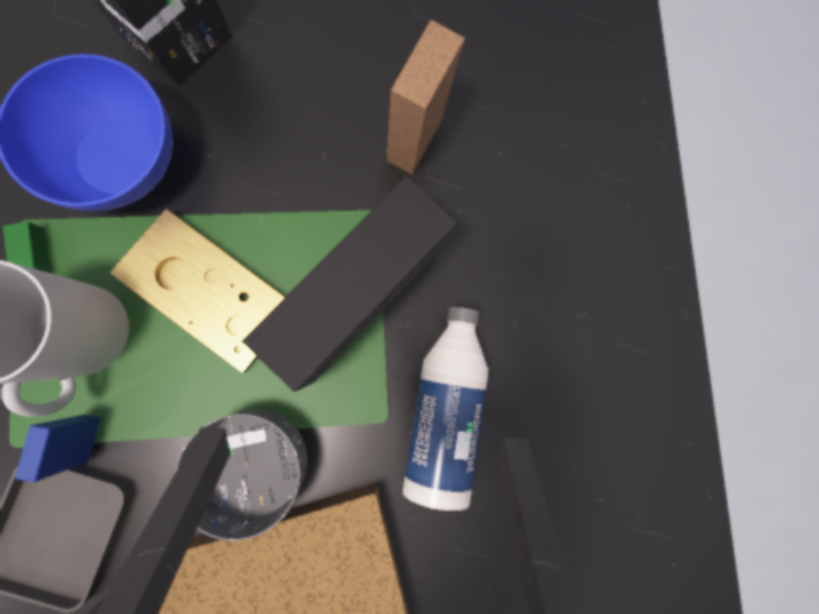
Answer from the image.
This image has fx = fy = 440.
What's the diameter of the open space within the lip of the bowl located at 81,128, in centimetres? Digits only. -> 13.4
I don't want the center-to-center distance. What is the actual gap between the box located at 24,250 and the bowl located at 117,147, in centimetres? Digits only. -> 3.6
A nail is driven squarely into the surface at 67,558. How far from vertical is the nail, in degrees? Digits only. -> 0
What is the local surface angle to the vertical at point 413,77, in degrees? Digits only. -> 90
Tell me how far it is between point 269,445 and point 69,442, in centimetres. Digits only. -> 16.5
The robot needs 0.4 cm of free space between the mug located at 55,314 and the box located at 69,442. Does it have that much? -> Yes
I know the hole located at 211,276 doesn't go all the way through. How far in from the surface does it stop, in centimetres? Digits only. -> 0.3
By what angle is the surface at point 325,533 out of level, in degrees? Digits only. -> 0
